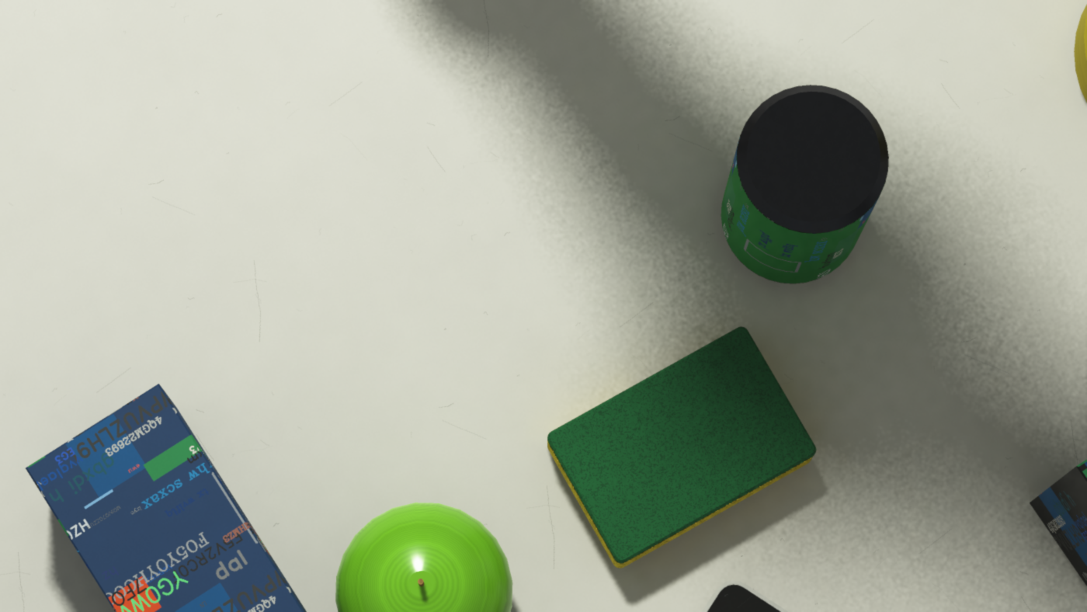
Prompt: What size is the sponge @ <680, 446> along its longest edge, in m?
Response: 0.11 m.

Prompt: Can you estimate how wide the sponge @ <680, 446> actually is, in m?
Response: 0.07 m.

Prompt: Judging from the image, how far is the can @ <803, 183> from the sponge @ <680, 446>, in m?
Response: 0.15 m.

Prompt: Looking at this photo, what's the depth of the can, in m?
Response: 1.33 m.

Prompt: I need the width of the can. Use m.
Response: 0.06 m.

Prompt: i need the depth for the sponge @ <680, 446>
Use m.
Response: 1.41 m.

